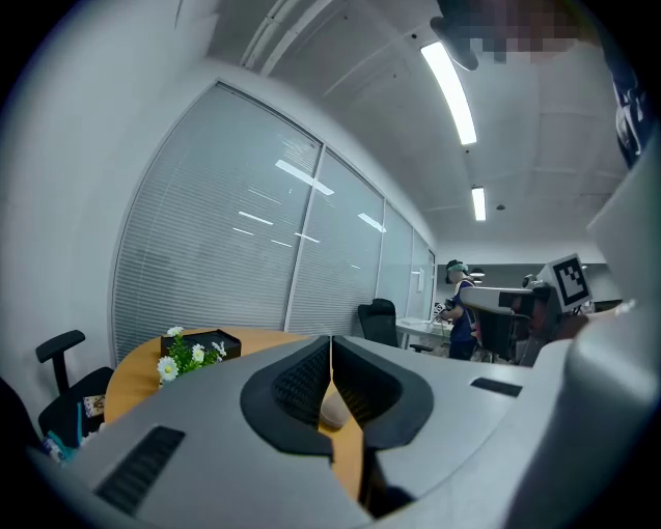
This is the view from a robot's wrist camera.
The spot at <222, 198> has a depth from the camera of 815 millimeters.
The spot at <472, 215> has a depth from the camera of 3032 millimeters.
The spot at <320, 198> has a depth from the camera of 1318 millimeters.
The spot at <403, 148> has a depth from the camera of 2085 millimeters.
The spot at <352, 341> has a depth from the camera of 99 millimeters.
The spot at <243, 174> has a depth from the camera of 886 millimeters.
